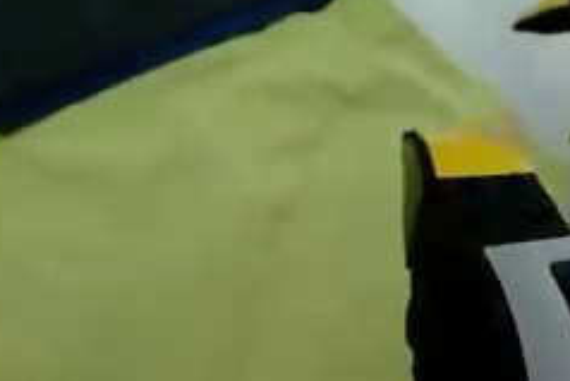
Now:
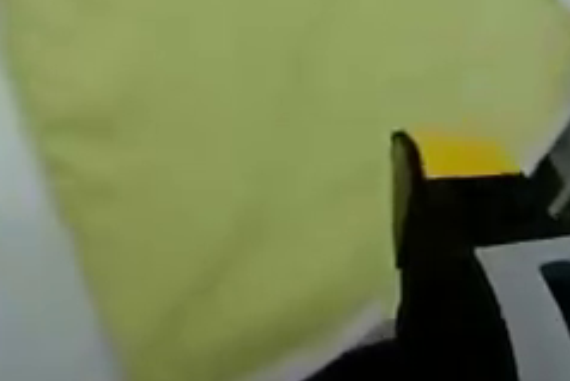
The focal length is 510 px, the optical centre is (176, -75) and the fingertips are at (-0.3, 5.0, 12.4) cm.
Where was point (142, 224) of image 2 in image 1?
out of view
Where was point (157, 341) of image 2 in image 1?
out of view
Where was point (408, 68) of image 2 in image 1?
[368, 287]
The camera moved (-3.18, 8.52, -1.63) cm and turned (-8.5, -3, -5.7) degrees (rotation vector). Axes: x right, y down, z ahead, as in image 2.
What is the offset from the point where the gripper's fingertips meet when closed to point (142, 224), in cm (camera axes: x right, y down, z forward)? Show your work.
In image 1: out of view, so can't triangulate
Estimated depth ≈ 14.8 cm
Right of the camera ≈ -1.1 cm
Down from the camera ≈ 9.9 cm
Offset = (right, down, depth) - fingertips = (-1.1, 9.9, 14.8) - (-0.3, 5.0, 12.4) = (-0.8, 4.9, 2.4) cm
Would closing now pinch that exact spot? no
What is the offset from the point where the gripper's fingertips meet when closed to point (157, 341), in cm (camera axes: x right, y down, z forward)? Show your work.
In image 1: out of view, so can't triangulate
Estimated depth ≈ 12.1 cm
Right of the camera ≈ -0.6 cm
Down from the camera ≈ 13.1 cm
Offset = (right, down, depth) - fingertips = (-0.6, 13.1, 12.1) - (-0.3, 5.0, 12.4) = (-0.3, 8.1, -0.3) cm
Would closing now pinch that exact spot? no
